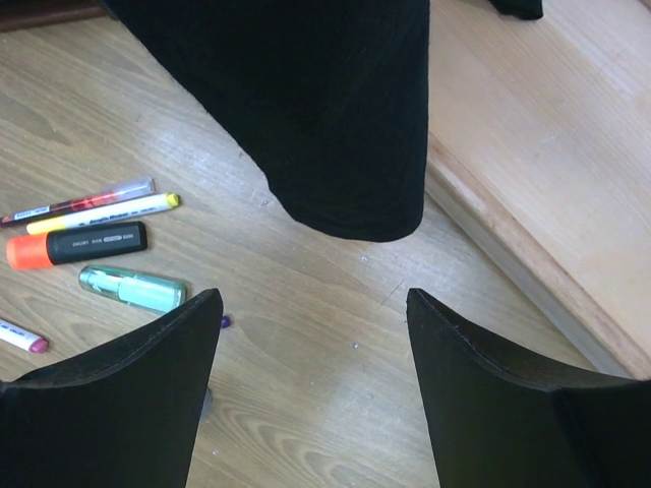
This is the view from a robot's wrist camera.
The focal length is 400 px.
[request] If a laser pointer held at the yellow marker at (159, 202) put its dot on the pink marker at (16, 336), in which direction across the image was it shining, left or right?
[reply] left
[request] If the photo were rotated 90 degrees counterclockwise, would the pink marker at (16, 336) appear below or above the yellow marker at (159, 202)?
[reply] below
